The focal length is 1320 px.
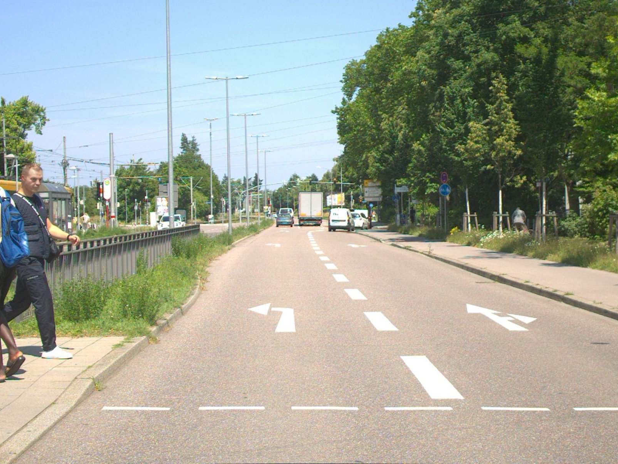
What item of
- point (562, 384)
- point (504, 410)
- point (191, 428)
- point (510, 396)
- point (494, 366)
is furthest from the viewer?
point (494, 366)

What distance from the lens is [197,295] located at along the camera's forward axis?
21.0 m

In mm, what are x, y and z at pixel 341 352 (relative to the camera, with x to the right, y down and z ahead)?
(344, 1262, 13989)

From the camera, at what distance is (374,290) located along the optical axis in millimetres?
24852

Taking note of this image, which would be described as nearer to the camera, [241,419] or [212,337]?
[241,419]

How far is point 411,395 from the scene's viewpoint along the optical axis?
10755mm

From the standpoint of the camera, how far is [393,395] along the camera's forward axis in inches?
425

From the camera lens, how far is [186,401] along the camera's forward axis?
10.5 meters

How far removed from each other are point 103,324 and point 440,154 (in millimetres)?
56320

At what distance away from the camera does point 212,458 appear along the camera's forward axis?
8.00 m

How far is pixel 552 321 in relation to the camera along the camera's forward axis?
712 inches

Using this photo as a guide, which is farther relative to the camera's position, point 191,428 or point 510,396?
point 510,396

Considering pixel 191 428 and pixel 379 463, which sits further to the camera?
pixel 191 428

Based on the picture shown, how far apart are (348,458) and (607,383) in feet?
13.7

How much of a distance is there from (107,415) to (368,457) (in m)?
2.44

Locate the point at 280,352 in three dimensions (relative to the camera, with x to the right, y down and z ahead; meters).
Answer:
(-0.30, 1.26, 13.92)

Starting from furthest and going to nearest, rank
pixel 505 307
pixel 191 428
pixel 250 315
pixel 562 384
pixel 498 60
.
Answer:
pixel 498 60, pixel 505 307, pixel 250 315, pixel 562 384, pixel 191 428

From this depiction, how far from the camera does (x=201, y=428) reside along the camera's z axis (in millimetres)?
9126

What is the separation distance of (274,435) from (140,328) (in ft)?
20.7

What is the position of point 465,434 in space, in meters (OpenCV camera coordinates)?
(1.07, 1.37, 9.04)

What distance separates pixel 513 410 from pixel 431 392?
3.57ft

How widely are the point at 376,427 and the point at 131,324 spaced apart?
267 inches

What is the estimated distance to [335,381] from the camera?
11.7 metres
